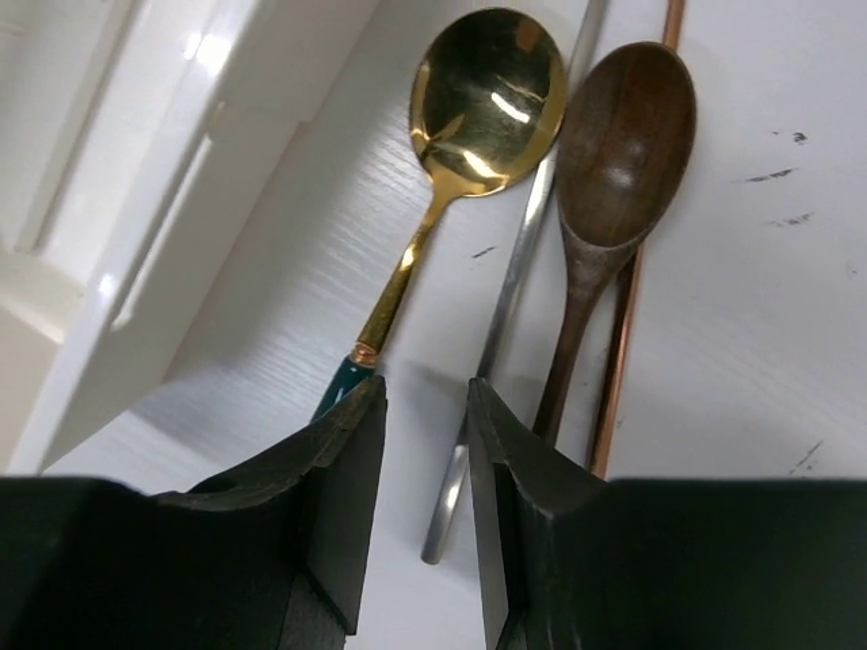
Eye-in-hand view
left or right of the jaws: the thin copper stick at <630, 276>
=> right
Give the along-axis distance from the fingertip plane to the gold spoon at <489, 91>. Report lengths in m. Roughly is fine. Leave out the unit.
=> 0.05
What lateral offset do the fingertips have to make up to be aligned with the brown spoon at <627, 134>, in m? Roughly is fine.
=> right by 0.05
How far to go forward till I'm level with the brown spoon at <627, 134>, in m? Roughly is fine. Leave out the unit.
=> 0.04
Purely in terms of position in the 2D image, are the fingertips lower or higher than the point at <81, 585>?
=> higher
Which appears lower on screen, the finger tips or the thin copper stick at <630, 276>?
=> the finger tips
